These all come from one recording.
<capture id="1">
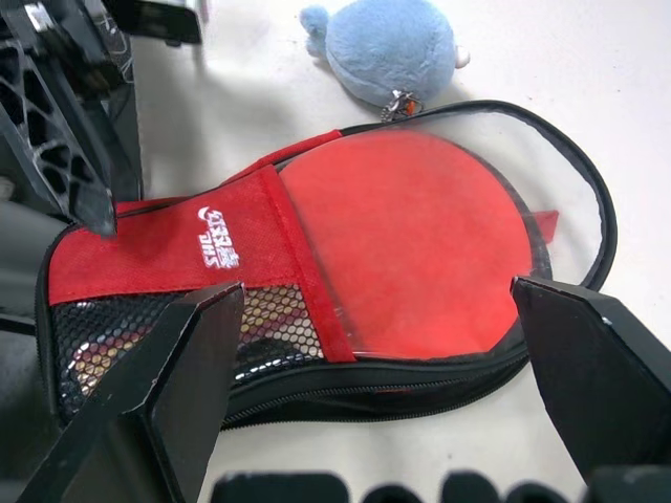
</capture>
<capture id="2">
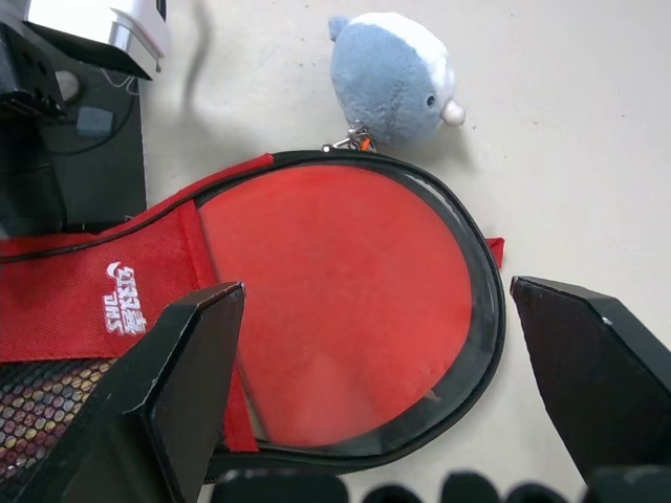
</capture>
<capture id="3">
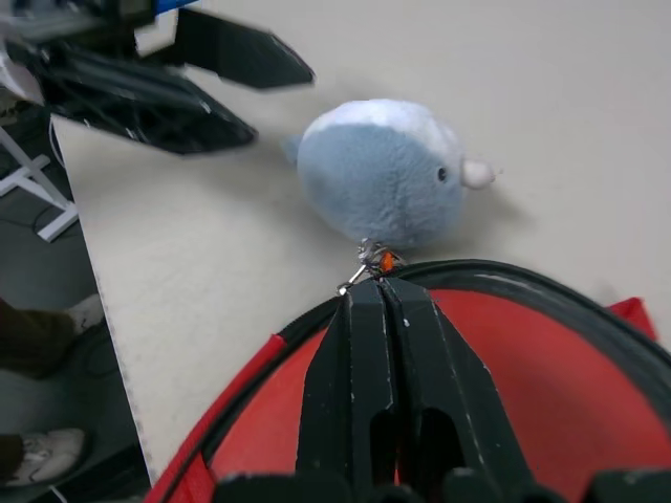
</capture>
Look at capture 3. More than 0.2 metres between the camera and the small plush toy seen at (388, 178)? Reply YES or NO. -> NO
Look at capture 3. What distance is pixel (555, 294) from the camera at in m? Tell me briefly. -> The depth at pixel (555, 294) is 0.174 metres.
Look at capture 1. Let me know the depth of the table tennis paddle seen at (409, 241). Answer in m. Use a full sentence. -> The range from the camera to the table tennis paddle seen at (409, 241) is 0.208 metres.
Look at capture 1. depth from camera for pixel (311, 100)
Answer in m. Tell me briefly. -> The camera sees pixel (311, 100) at a depth of 0.277 metres.
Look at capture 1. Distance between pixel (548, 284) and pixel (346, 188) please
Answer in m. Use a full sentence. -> The segment joining pixel (548, 284) and pixel (346, 188) has a length of 0.143 metres.
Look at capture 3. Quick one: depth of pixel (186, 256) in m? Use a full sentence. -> From where the picture was taken, pixel (186, 256) is about 0.236 metres away.
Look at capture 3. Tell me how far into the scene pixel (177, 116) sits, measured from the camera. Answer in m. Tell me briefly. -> From the lens, pixel (177, 116) is about 0.143 metres away.
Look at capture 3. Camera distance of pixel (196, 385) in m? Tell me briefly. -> Pixel (196, 385) is at a depth of 0.189 metres.
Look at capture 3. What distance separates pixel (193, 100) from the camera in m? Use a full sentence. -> The distance from the camera to pixel (193, 100) comes out to 0.138 metres.
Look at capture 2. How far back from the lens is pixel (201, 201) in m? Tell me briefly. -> Along the camera's viewing axis, pixel (201, 201) is 0.216 metres out.
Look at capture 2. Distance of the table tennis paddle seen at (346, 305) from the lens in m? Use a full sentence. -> The distance from the camera to the table tennis paddle seen at (346, 305) is 0.209 metres.
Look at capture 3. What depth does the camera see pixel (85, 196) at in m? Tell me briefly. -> The range from the camera to pixel (85, 196) is 0.281 metres.
